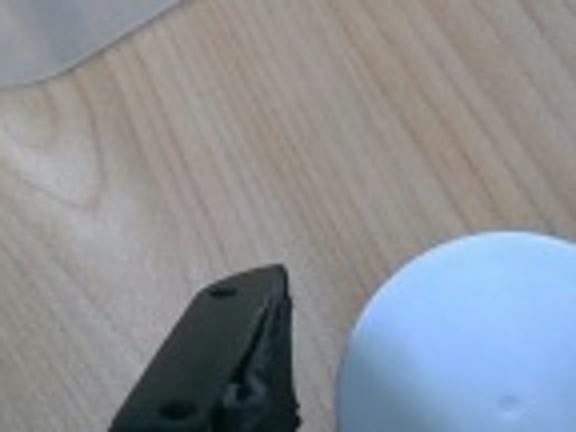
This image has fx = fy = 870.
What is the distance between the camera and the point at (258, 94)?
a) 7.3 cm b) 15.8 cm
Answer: b)
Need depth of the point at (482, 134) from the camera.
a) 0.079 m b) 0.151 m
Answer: b)
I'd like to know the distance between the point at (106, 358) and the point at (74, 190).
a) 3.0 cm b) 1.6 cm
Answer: a)
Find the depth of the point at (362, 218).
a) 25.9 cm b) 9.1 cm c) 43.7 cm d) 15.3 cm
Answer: d)
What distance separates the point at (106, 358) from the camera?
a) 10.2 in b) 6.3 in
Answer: b)
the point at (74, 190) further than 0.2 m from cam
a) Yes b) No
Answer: b)
